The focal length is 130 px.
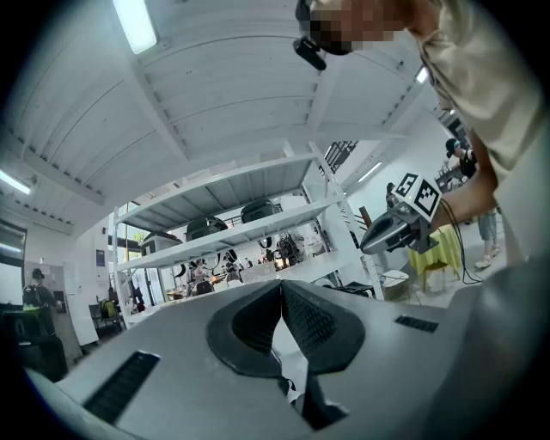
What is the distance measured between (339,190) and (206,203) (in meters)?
1.19

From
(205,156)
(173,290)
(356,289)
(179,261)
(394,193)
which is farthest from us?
(173,290)

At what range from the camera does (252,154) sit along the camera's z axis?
1.69 meters

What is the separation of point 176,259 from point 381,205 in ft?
18.67

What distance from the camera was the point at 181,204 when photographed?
3.364 feet

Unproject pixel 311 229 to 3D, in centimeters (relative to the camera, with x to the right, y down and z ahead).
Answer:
(106.6, 35.2, 415.5)

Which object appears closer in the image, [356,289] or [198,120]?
[356,289]

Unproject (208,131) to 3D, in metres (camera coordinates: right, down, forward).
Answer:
(-0.932, -1.169, 1.408)

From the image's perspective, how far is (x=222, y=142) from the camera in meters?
1.62

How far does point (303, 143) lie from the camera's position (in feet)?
5.57

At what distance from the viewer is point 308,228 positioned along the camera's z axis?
13.686 feet

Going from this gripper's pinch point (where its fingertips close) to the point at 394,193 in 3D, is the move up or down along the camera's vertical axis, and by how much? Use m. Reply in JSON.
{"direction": "up", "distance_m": 0.112}

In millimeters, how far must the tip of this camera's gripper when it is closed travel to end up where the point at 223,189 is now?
1129

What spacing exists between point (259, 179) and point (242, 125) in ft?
3.48

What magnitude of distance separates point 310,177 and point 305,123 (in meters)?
1.09

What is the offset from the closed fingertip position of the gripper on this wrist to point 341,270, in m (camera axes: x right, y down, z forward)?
(0.679, 0.509, 1.183)

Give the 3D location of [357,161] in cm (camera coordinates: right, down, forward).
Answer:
(255.4, -187.7, 362.8)

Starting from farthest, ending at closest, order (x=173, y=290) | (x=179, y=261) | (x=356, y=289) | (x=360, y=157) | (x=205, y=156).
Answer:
(x=173, y=290), (x=360, y=157), (x=205, y=156), (x=179, y=261), (x=356, y=289)

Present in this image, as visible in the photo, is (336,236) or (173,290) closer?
(336,236)

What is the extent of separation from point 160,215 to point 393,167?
5.53 m

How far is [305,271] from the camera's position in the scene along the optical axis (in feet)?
3.45

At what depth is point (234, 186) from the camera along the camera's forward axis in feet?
3.60

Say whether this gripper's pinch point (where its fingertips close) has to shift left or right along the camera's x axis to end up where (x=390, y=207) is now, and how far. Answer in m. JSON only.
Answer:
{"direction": "right", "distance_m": 0.252}

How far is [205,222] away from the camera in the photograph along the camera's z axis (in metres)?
1.02

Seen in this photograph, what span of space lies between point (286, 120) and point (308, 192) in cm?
118.9

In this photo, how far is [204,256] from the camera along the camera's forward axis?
1274 mm
